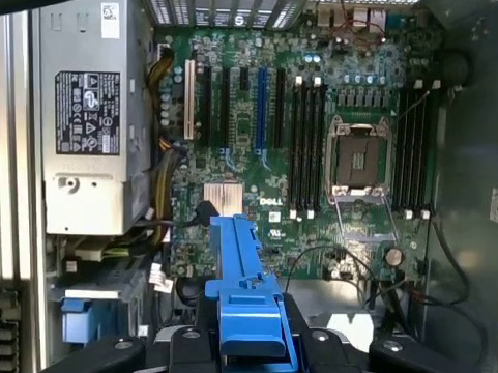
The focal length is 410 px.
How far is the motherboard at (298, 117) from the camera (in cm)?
47.8
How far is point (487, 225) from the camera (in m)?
0.385
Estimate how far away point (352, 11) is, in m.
0.433
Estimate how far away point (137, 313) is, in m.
0.389
